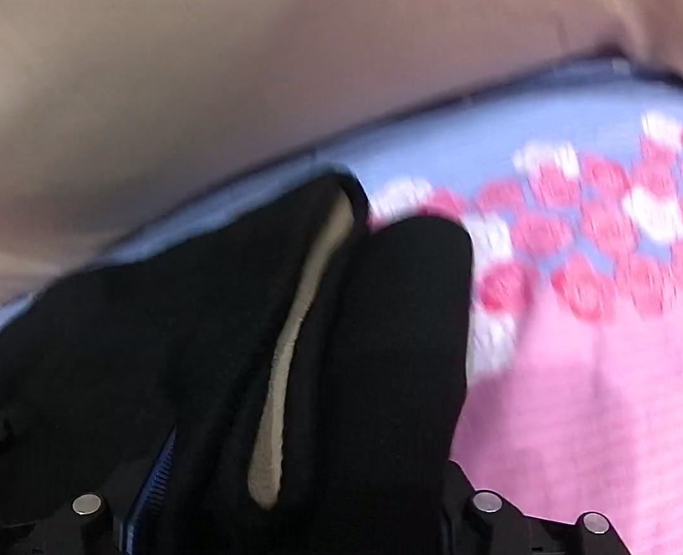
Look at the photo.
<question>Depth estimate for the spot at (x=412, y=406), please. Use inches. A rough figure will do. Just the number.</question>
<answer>4</answer>
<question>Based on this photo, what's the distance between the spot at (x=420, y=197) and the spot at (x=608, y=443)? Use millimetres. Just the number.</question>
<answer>163</answer>
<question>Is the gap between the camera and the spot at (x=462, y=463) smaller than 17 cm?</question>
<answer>Yes.</answer>
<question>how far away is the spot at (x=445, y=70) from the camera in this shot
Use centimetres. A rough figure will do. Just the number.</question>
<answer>22</answer>
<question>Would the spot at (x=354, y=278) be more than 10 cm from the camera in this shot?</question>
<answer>Yes.</answer>
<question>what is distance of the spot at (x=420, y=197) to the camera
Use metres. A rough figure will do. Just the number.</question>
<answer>0.22</answer>
